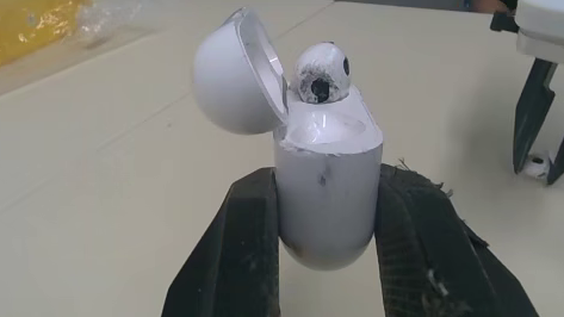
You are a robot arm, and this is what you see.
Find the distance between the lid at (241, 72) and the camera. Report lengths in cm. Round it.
8 cm

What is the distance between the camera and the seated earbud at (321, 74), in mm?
84 mm

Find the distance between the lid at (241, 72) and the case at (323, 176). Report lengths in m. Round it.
0.02 m

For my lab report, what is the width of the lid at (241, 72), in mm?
17 mm

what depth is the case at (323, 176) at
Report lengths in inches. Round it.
3 in

